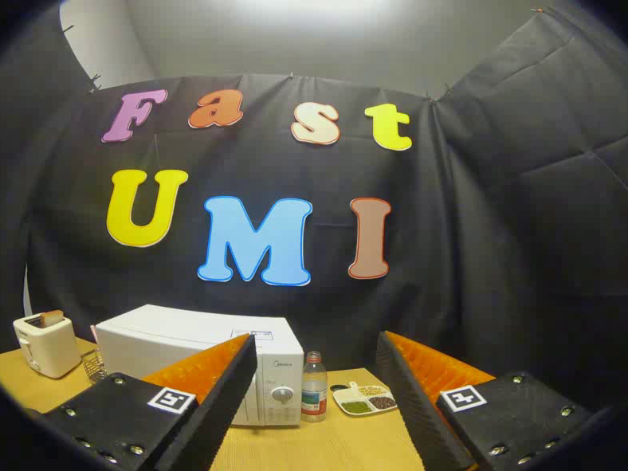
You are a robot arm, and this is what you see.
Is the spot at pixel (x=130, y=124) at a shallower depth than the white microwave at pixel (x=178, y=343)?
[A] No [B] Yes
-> [A] No
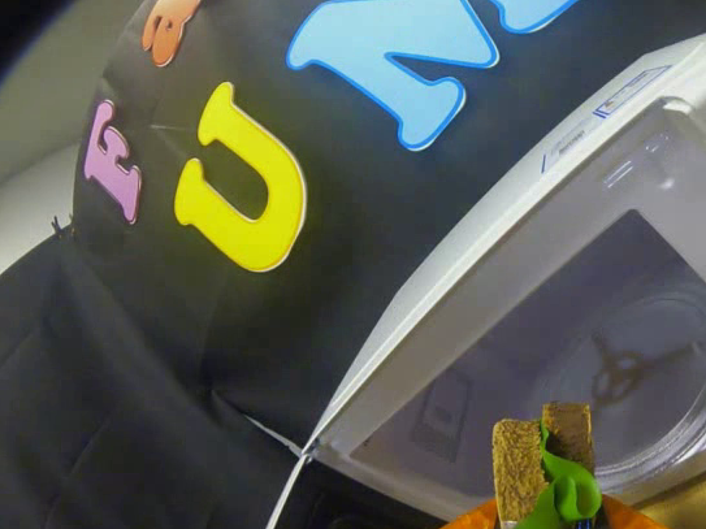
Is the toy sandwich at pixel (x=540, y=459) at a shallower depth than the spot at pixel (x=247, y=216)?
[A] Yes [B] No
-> [A] Yes
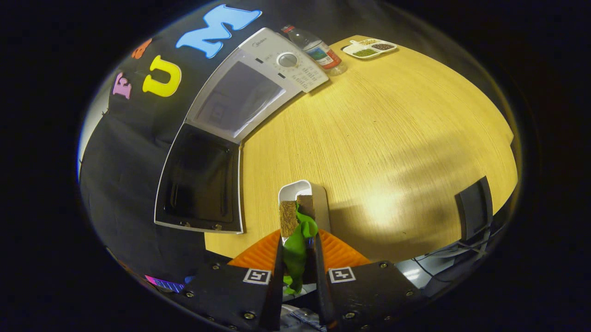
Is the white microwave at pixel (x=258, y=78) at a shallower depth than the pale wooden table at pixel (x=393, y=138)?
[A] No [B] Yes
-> [A] No
